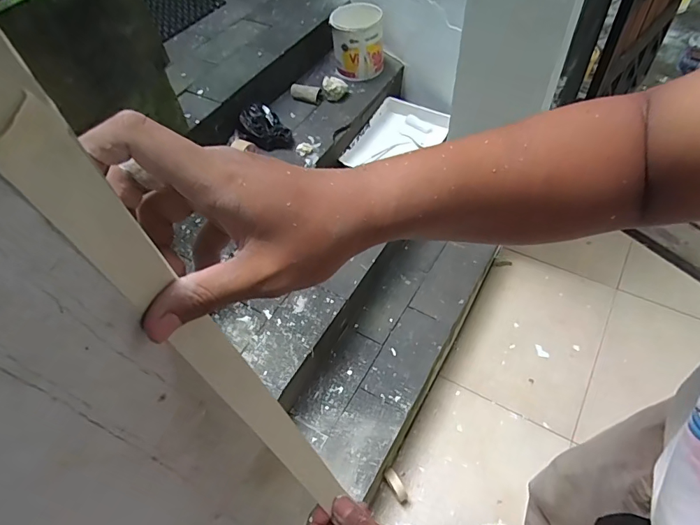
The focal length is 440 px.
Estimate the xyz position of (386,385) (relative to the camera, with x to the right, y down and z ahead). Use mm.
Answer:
(102, 342, 1225)

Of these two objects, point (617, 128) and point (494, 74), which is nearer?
point (617, 128)

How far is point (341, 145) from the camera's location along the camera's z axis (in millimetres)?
1457

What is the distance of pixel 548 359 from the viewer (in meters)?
1.429

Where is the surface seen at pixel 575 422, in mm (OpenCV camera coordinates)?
(664, 470, 1300)

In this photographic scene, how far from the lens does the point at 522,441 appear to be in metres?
1.278

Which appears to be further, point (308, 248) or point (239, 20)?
point (239, 20)

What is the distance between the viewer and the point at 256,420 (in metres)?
0.280

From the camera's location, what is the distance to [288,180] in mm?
227

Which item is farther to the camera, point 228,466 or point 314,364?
point 314,364

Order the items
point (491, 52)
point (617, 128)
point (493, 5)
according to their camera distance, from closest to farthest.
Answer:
point (617, 128) → point (493, 5) → point (491, 52)

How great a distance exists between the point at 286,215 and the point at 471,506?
122.9 cm

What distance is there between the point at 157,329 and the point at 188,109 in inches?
48.71

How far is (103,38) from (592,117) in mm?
957

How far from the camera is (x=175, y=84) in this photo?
1.363 m

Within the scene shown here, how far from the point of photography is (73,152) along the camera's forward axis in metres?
0.154

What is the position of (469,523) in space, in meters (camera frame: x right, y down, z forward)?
(0.313, 0.682, 1.153)

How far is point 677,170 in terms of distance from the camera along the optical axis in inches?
11.33

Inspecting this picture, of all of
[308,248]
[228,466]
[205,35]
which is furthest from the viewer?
[205,35]

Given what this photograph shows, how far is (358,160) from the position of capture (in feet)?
4.876

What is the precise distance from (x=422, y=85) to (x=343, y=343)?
3.171 ft

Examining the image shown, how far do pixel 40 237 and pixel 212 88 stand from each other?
4.374 feet

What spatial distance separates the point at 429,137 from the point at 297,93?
1.577ft
